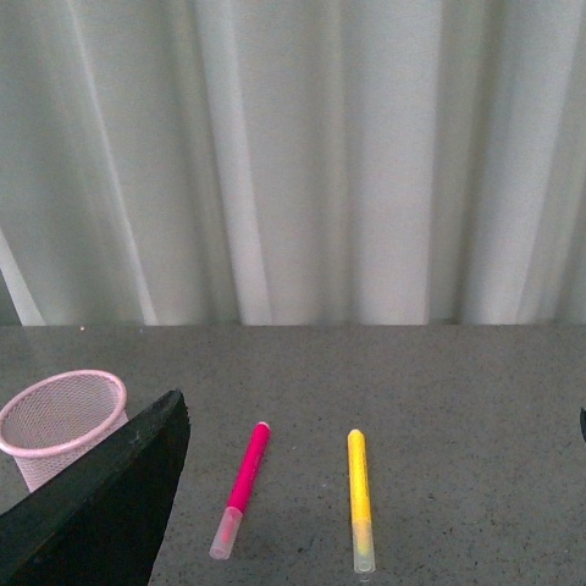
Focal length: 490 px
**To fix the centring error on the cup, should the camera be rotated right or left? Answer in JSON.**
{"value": "left"}

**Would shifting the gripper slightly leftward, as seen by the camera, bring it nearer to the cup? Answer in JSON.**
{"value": "yes"}

